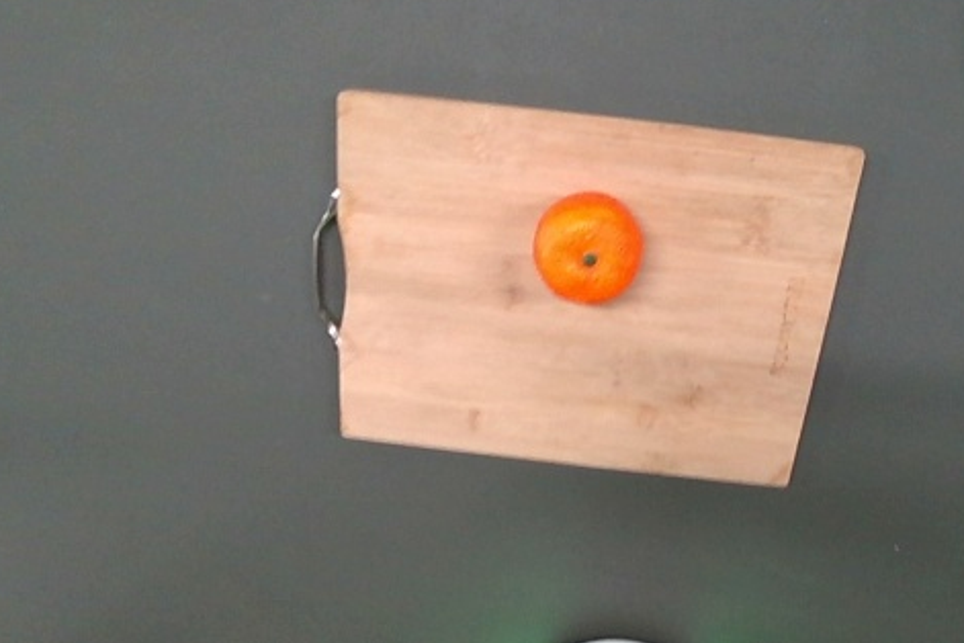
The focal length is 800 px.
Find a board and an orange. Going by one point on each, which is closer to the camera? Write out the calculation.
Board: at (467, 345), depth ~ 55.0 cm
Orange: at (588, 248), depth ~ 46.3 cm
Depths: 46.3 < 55.0
Closer to the camera: orange
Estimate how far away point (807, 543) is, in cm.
61.0
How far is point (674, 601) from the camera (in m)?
0.63
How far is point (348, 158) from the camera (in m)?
0.51
